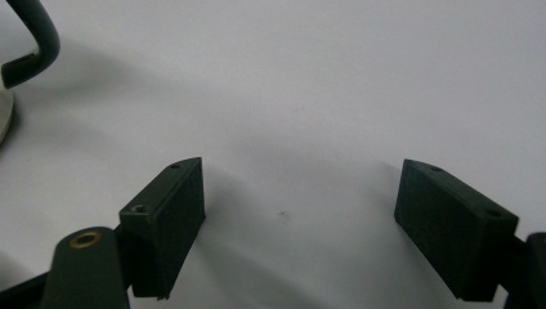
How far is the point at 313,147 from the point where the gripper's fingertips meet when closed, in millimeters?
13

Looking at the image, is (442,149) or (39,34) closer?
(39,34)

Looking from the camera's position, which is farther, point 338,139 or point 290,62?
point 290,62

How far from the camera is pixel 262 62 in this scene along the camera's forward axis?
0.142 metres

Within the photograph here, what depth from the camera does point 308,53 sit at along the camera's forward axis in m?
0.146

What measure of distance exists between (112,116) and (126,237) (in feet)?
0.281

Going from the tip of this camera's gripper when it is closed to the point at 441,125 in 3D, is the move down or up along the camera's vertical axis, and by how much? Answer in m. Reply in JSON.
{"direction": "up", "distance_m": 0.019}

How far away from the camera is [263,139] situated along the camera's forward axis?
0.391 ft

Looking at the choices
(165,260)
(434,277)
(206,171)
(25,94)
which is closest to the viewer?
(165,260)

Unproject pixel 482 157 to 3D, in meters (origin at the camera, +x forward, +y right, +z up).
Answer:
(0.114, 0.086, -0.001)

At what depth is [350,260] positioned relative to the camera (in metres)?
0.095

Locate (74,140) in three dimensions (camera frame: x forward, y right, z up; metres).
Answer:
(0.119, -0.085, 0.006)

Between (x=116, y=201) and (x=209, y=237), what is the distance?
0.129 ft

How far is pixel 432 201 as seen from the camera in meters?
0.074

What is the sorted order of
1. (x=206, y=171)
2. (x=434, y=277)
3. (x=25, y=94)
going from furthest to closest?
(x=25, y=94) > (x=206, y=171) > (x=434, y=277)

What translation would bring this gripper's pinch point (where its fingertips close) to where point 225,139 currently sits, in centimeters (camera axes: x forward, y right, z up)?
(0.7, -2.9, 1.3)

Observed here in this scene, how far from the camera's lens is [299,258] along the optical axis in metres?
0.095

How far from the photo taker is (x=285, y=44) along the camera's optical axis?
149 millimetres

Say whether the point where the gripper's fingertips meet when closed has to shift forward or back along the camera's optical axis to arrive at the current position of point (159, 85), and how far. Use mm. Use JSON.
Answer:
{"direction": "forward", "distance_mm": 23}

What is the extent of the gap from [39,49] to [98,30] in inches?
2.62

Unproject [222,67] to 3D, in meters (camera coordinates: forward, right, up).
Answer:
(0.141, -0.025, 0.044)

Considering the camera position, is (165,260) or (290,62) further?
(290,62)

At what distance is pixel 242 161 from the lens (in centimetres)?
11.4

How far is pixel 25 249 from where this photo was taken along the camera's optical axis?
9.7 centimetres

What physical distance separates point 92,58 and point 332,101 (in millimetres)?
125

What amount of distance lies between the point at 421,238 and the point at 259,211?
0.053 metres

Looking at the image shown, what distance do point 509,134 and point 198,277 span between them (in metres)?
0.139
